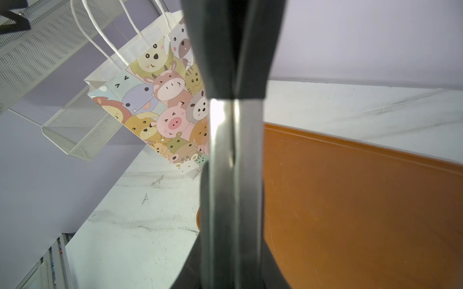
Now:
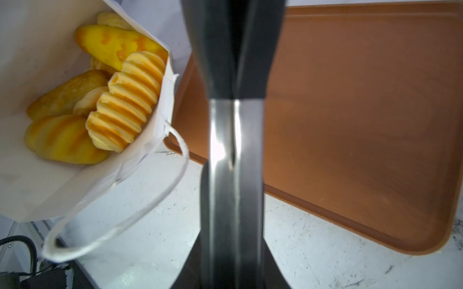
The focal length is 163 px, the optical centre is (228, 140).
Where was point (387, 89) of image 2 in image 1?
[411, 229]
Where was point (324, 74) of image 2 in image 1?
[348, 197]
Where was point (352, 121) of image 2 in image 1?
[378, 253]
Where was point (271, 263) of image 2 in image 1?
on the gripper
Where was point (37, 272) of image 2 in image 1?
out of view
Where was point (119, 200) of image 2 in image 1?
[141, 271]
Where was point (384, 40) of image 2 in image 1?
[401, 180]
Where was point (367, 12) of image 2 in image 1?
[383, 152]
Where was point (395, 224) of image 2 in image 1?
out of view
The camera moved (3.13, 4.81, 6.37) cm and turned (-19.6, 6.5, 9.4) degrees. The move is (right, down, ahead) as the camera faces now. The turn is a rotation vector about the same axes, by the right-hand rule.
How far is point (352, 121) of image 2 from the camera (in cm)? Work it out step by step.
In image 1: (378, 253)
Lens distortion: small, but non-square pixels can throw off triangulation
Depth by eye ≈ 20.5 cm
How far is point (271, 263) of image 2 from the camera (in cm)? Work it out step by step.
In image 1: it moves with the camera, so can't triangulate
Depth by eye ≈ 6.6 cm
